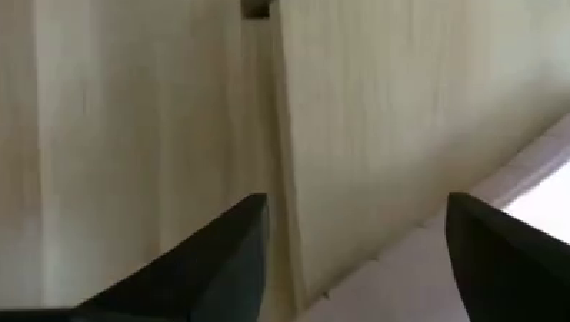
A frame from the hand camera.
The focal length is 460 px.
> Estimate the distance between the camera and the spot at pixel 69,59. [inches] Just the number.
7.2
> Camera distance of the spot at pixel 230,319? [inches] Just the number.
3.0
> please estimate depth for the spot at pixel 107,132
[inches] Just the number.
7.5
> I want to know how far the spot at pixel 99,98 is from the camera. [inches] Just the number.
7.4
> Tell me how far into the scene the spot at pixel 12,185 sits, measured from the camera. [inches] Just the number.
7.2
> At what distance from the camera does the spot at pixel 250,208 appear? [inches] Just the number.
3.8
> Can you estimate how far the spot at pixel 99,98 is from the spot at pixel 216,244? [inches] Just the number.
5.1
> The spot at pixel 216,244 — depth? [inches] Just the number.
3.1
